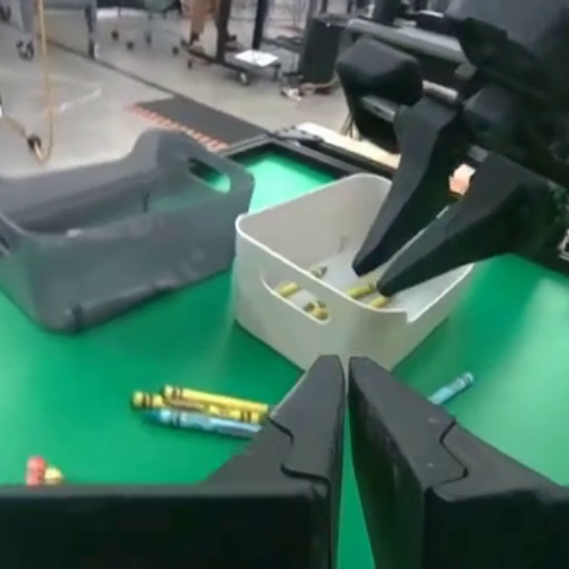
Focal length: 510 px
Question: Estimate how much forward motion is left before the fingertips come level with the white tray located at [263, 260]. (Unit: metres) A rough figure will do.
Answer: 0.23

Question: how much do we shift the wrist sideways to center the fingers on the white tray located at [263, 260]
(Unit: metres) A rough figure will do. Count right as positive.
Answer: -0.04

